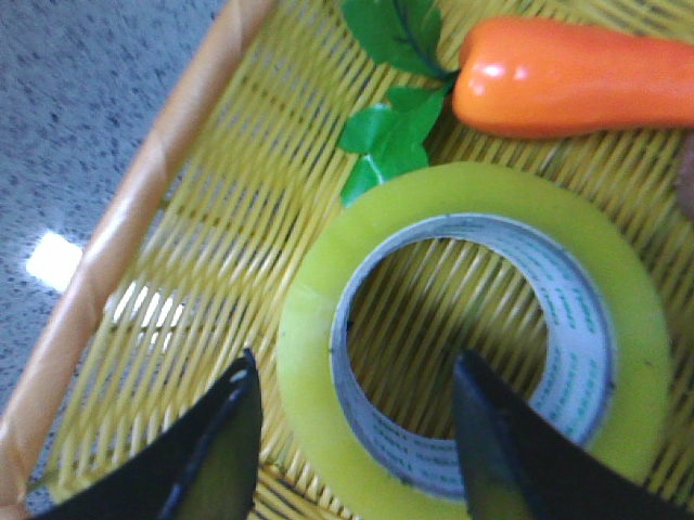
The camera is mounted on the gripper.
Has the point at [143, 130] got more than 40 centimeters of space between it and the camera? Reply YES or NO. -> NO.
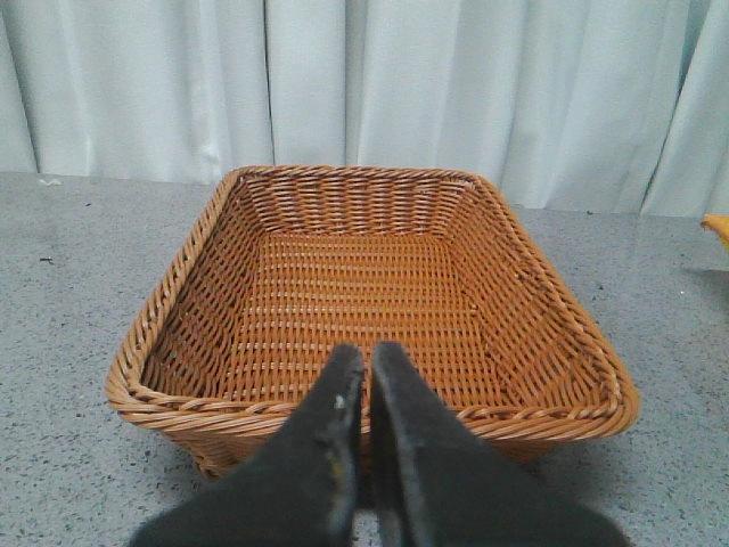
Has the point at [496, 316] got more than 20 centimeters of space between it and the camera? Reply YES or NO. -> YES.
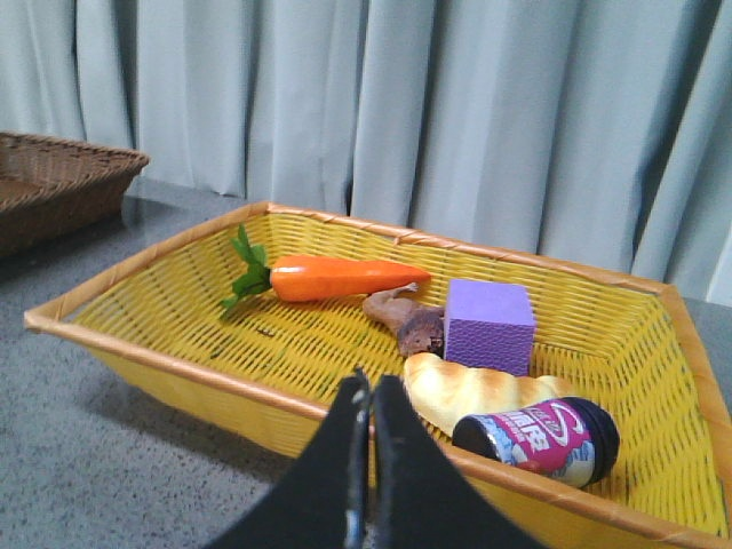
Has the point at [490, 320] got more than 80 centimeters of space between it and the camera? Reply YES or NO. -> NO.
